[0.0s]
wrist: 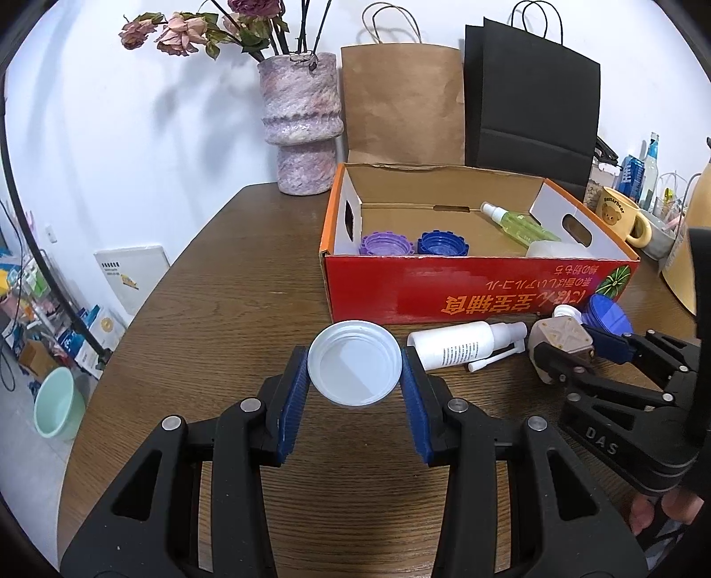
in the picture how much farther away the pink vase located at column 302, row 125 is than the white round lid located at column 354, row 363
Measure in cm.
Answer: ~23.7 cm.
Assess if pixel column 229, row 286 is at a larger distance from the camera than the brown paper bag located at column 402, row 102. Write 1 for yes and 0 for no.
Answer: 0
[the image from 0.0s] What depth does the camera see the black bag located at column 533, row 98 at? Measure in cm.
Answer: ~29.2 cm.
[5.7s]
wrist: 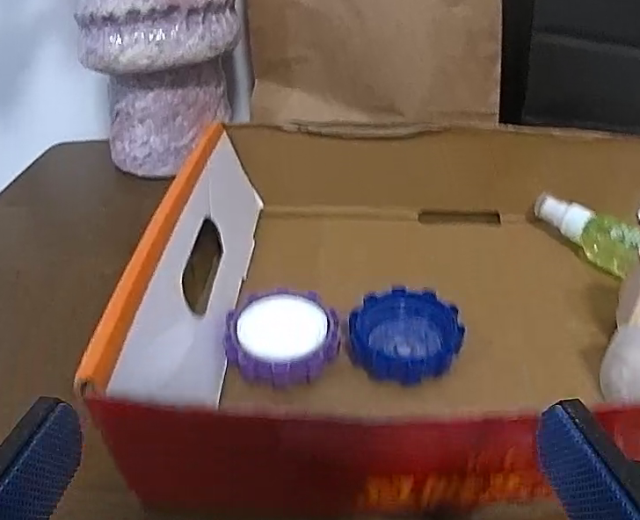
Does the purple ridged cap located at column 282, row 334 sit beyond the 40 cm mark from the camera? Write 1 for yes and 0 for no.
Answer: 0
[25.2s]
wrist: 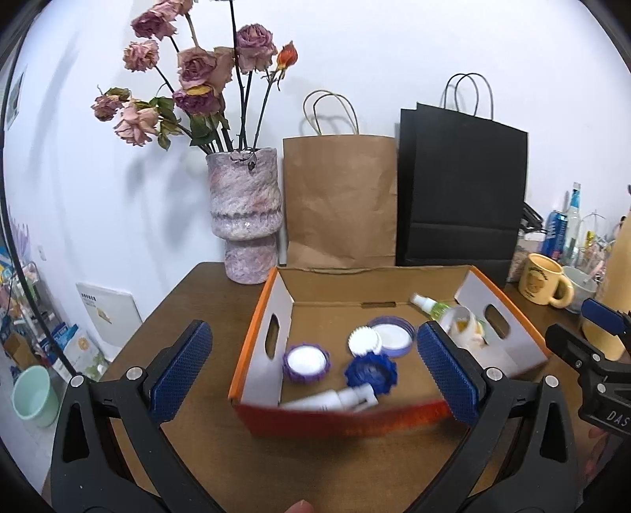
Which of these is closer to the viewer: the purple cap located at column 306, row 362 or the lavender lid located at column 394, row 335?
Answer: The purple cap.
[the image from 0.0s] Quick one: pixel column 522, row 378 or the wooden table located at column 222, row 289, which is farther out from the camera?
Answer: The wooden table located at column 222, row 289.
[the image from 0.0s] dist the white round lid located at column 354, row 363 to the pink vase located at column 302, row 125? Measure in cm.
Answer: ~36.1 cm.
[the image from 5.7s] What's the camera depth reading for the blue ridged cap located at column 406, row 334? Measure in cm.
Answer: ~25.0 cm.
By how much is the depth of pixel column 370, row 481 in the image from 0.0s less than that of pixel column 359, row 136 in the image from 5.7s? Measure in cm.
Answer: 20.9 cm.
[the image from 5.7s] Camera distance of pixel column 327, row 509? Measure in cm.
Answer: ~18.2 cm.
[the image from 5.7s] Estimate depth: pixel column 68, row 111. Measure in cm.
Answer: ~50.7 cm.
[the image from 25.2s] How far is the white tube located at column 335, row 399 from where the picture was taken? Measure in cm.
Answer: ~19.4 cm.
